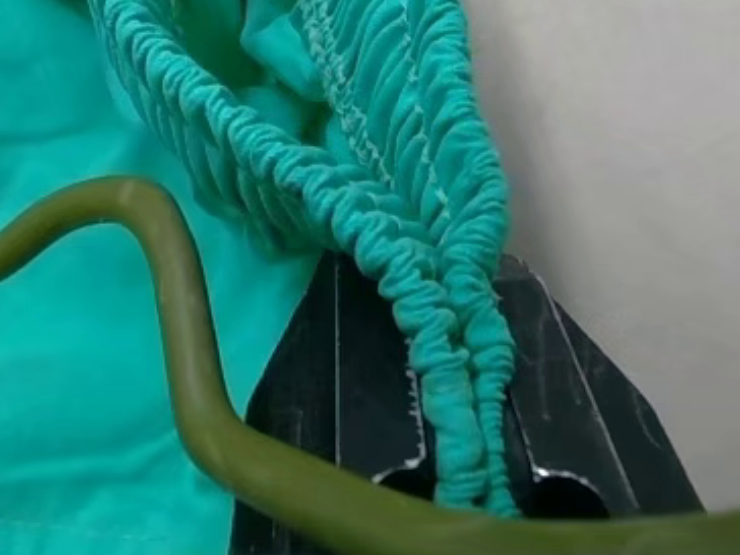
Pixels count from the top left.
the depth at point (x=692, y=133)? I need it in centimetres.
15.6 centimetres.

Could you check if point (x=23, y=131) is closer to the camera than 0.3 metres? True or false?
True.

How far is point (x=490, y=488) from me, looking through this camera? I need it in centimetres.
6.5 centimetres.

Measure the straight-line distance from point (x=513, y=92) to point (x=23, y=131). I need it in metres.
0.093 metres.

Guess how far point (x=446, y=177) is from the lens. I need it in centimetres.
7.4 centimetres.

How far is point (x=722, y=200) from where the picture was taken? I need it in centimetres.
15.2 centimetres.

